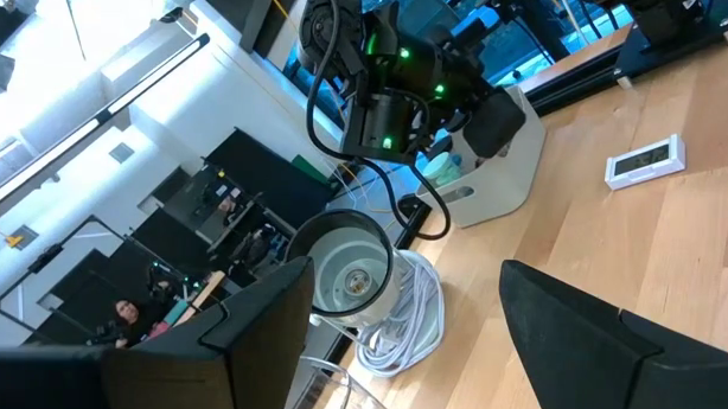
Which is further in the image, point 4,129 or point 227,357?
point 4,129

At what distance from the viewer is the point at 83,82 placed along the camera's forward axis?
3.461 m

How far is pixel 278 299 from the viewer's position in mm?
78

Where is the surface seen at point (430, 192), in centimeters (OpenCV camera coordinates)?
(8.8, -1.5, 50.3)

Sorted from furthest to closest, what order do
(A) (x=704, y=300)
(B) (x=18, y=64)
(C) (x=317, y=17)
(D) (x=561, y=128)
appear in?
(B) (x=18, y=64) → (D) (x=561, y=128) → (C) (x=317, y=17) → (A) (x=704, y=300)

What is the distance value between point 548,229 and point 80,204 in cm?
450.8

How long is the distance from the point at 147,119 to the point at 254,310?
482.0cm

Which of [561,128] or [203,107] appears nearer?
[561,128]

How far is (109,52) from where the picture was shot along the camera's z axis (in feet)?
11.492

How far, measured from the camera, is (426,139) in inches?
17.21

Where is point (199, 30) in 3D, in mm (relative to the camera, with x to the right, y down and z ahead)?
(-1811, -1923, 4248)

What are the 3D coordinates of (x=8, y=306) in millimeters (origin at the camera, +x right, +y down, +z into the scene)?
(-3112, 894, 3376)

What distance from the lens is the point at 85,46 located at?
10.457 feet

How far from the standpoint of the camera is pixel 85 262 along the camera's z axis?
365.0 cm

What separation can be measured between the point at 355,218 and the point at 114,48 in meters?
4.088

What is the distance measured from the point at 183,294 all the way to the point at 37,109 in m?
1.965

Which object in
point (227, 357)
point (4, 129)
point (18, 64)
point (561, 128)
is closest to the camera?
point (227, 357)

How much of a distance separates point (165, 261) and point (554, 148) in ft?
11.650

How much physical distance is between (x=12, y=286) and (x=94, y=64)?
210.3 cm

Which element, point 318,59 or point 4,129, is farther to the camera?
point 4,129

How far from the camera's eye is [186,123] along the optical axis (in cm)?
437.4

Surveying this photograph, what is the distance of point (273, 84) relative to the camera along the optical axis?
4.758 metres

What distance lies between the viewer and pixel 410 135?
0.425 meters
